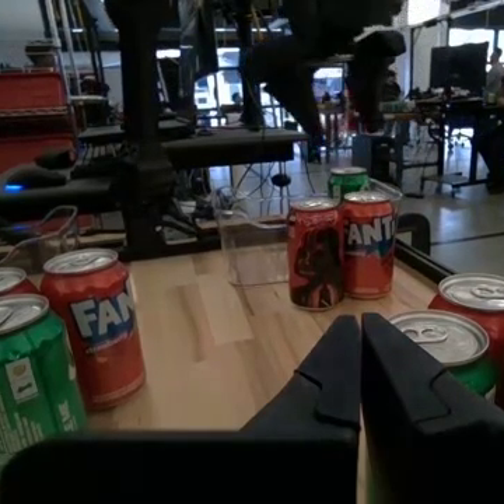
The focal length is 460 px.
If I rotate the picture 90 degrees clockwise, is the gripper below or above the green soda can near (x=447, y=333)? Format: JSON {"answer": "above"}
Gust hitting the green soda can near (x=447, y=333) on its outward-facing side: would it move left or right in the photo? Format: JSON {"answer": "left"}
